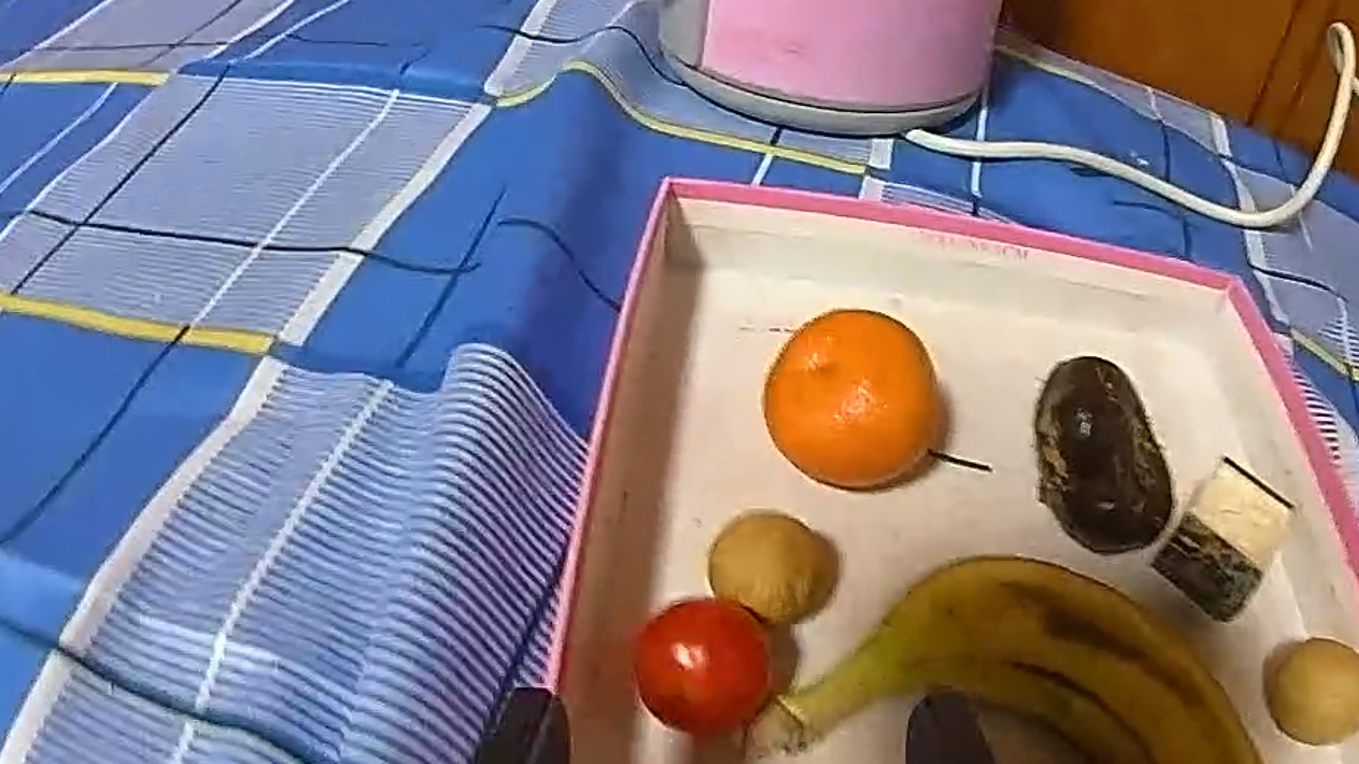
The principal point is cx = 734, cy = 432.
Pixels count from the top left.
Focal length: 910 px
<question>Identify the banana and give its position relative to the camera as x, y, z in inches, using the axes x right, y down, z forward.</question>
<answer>(2.3, 1.3, 6.7)</answer>
